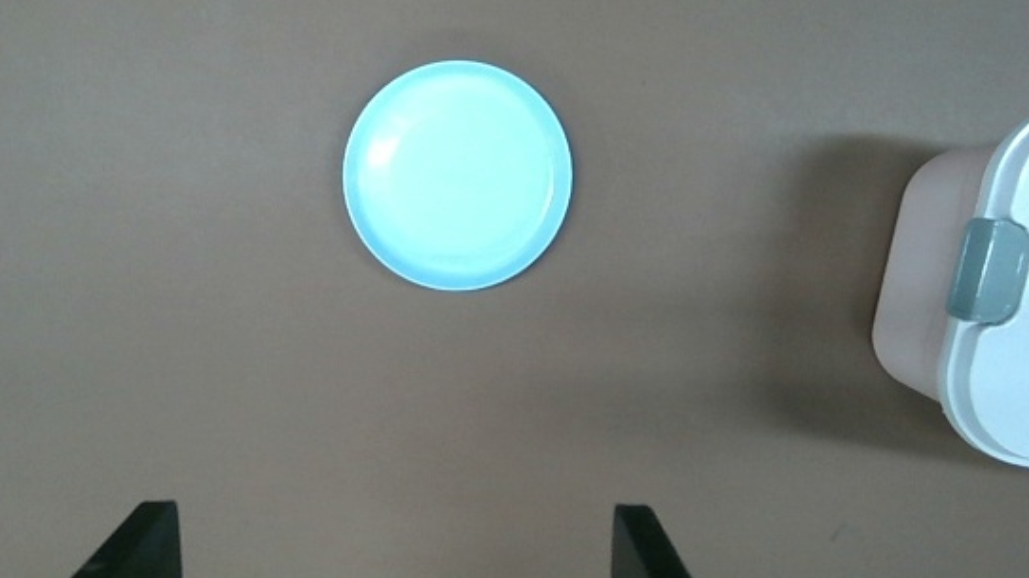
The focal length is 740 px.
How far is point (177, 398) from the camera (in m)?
0.640
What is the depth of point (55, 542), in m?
0.656
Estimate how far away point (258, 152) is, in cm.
61.8
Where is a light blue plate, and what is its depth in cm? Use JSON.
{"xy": [459, 154], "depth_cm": 60.6}
